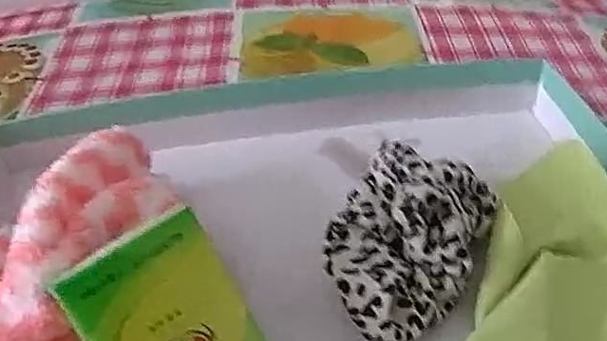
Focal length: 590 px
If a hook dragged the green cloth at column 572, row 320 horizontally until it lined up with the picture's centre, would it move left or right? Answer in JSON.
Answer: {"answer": "left"}
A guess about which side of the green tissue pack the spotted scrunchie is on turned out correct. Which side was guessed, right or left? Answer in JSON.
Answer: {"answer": "right"}
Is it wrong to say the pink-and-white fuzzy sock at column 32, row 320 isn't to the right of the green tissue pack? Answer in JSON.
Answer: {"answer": "no"}
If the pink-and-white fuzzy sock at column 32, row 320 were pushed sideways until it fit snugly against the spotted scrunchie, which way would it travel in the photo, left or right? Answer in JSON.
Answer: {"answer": "right"}
